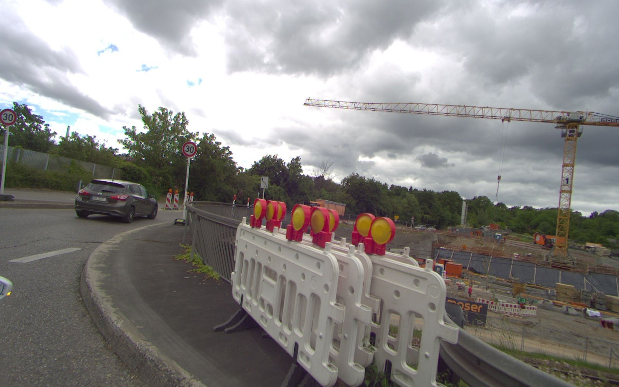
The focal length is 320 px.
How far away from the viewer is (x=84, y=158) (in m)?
27.7

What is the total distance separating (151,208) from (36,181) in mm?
13843

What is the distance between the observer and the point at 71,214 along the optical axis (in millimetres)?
11928

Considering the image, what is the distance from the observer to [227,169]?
4868 centimetres

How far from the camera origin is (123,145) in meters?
36.8

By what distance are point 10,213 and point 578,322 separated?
1759 inches

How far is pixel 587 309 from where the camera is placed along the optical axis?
36.1 meters

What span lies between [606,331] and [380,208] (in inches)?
2012

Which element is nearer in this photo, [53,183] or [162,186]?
[53,183]

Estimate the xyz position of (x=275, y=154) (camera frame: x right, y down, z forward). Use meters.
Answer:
(-7.19, -9.23, 64.27)

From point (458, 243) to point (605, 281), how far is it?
24.7m

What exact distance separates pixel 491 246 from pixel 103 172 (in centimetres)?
7095

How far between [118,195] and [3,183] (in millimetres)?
14908

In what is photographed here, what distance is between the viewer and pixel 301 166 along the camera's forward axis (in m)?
71.0

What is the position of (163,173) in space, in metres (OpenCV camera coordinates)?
(-16.47, -3.03, 35.58)

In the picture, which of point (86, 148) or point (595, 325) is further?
point (595, 325)

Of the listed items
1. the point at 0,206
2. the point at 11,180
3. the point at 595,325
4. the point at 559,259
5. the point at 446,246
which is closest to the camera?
the point at 0,206

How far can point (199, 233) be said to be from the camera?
20.3ft

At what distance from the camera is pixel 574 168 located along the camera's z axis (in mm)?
60626

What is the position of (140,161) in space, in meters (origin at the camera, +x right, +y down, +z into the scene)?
(-20.04, -4.59, 37.38)

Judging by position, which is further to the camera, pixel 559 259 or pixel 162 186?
pixel 559 259

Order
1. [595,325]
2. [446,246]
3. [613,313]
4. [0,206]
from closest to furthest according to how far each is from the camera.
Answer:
[0,206] < [595,325] < [613,313] < [446,246]

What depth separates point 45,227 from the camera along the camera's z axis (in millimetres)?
8566
